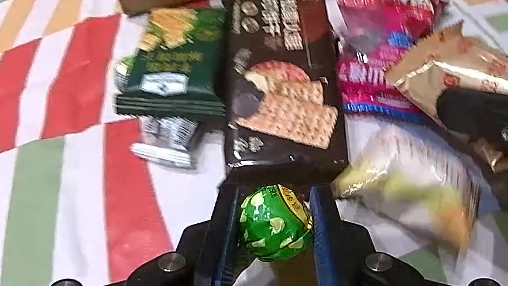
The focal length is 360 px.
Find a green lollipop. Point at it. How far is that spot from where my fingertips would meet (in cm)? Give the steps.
Where the fingertips would meet: pixel (273, 197), depth ≈ 13.1 cm
Green lollipop: pixel (273, 217), depth ≈ 10.1 cm
Forward = object depth - fingertip depth = 10.1 - 13.1 = -3.0 cm
Right of the fingertips ≈ 0.0 cm
Down from the fingertips ≈ -0.2 cm
Straight-line distance = sqrt(forward^2 + right^2 + down^2) = sqrt((-3.0)^2 + 0.0^2 + (-0.2)^2) = 3.0 cm
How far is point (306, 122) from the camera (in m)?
0.155
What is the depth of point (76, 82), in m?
0.208
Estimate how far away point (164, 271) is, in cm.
7.1
